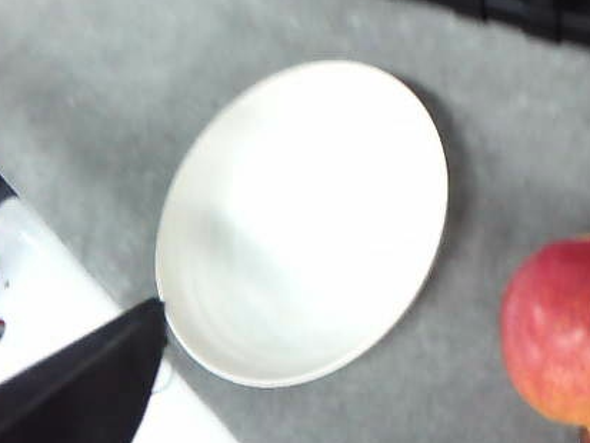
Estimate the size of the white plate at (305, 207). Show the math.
Physical size ≈ 19.8 cm
Edge pixels: (207, 366), (397, 80)
Size in the image = √((397 - 207)² + (366 - 80)²) = 343 px
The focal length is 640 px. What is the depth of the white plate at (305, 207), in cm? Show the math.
Depth = focal length × physical size / size in the image = 640 × 19.8 / 343 = 36.9 cm
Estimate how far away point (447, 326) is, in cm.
34.1
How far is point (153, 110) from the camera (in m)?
0.513
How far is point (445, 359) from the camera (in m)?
0.335
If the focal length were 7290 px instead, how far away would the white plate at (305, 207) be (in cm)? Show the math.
Depth = focal length × physical size / size in the image = 7290 × 19.8 / 343 = 420.8 cm
